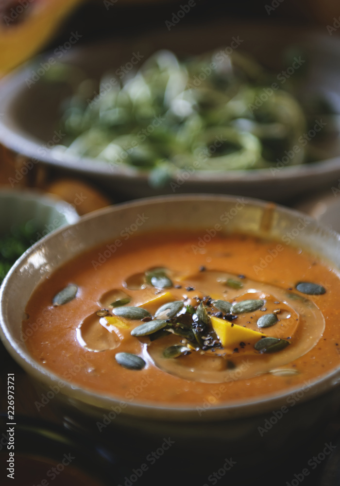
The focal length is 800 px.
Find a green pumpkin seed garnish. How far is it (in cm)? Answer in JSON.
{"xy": [148, 328], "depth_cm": 27.3}
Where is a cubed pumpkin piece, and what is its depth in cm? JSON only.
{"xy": [233, 333], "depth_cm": 26.7}
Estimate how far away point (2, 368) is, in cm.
32.3
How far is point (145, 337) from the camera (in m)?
0.274
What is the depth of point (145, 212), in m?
0.337
